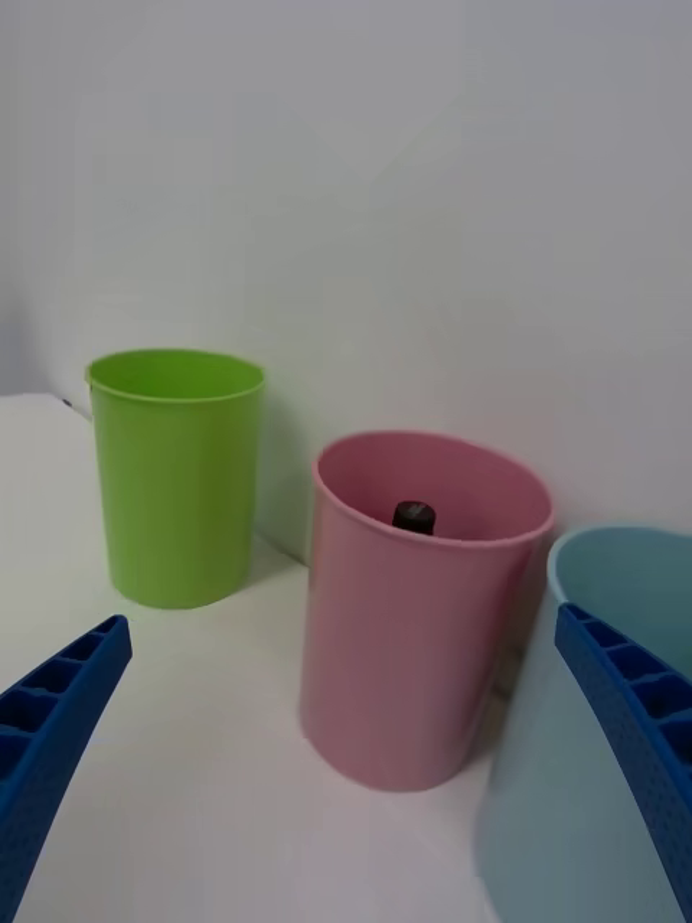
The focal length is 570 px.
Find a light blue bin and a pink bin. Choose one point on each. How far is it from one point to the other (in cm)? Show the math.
Light blue bin: at (578, 809), depth ≈ 27.6 cm
Pink bin: at (410, 635), depth ≈ 34.6 cm
Gap across the image ≈ 10.0 cm
Depth gap = 34.6 - 27.6 = 7.0 cm
Total distance = sqrt(gap across the image^2 + depth gap^2) = sqrt(10.0^2 + 7.0^2) = 12.2 cm
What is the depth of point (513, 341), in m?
0.419
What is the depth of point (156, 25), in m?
0.578
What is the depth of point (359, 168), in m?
0.467
